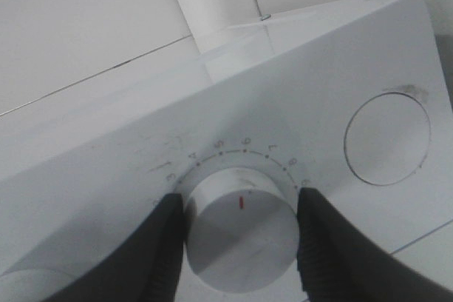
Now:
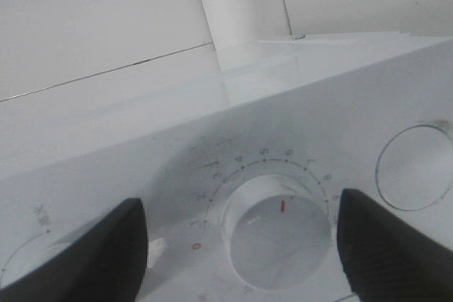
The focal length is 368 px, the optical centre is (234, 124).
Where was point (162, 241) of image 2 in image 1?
hidden
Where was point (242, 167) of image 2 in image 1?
[198, 164]
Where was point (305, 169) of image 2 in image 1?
[267, 156]
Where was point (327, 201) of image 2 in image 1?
[296, 187]
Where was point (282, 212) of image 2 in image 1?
[241, 208]
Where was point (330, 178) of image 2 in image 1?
[296, 162]
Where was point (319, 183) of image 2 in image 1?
[285, 169]
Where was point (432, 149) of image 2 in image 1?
[402, 117]
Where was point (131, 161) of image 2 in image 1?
[72, 174]
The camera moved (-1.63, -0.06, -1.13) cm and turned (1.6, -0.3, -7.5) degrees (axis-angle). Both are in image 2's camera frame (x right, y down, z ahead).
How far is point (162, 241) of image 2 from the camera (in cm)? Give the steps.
Match in image 1: hidden, so can't triangulate
Depth by eye: about 13.6 cm
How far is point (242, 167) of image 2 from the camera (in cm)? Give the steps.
Match in image 1: (198, 164)
Lens distortion: small
Without the rotation = (198, 164) rotated by (-1.6, 0.3, 7.5) degrees = (194, 169)
Shift in x = 194 - 242 = -48 px
Pixels from centre = 194 - 234 = -40 px
Depth = (focal length * move right - pixels from centre * move ahead) / shift = (368 * (-1.63) - (-40) * (-1.13)) / (-48) = (-599.84 - 45.2) / (-48) = -645.04 / (-48) = 13.4 cm
